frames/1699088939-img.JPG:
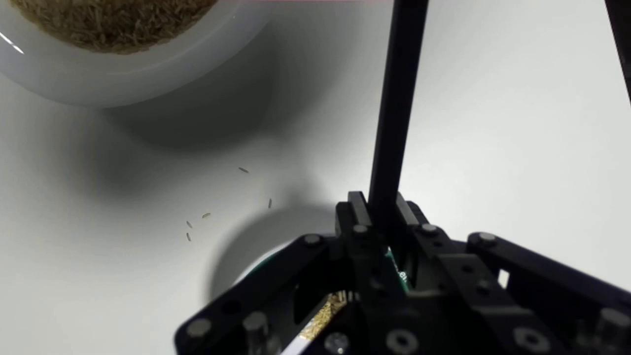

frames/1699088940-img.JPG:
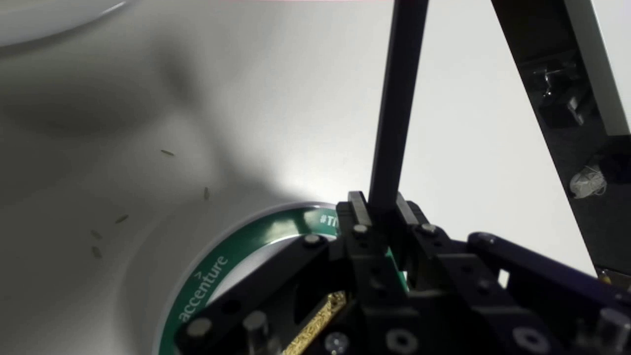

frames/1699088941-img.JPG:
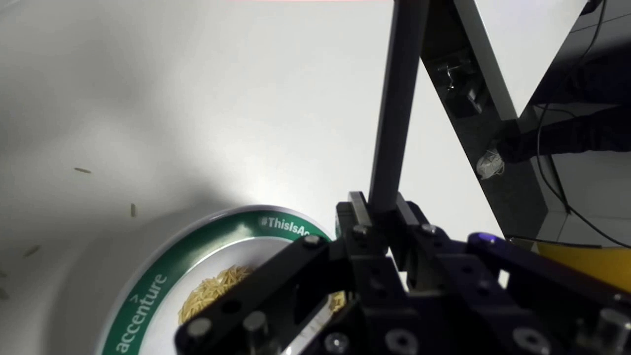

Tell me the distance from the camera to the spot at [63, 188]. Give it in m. 0.187
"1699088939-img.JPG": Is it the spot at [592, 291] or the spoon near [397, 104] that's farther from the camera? spoon near [397, 104]
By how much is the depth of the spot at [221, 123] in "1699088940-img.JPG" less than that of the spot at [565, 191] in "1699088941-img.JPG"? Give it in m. 1.854
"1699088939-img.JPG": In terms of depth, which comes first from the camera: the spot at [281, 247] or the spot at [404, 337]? spot at [404, 337]
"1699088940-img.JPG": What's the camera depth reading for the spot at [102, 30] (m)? 0.196
